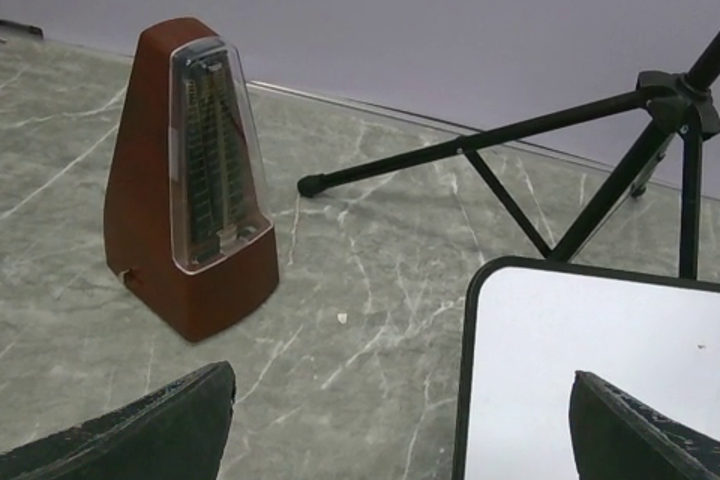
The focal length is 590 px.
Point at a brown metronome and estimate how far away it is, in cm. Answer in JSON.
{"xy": [188, 231], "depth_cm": 37.1}
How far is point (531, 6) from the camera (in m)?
0.597
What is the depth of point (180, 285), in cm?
39.4
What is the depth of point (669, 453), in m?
0.091
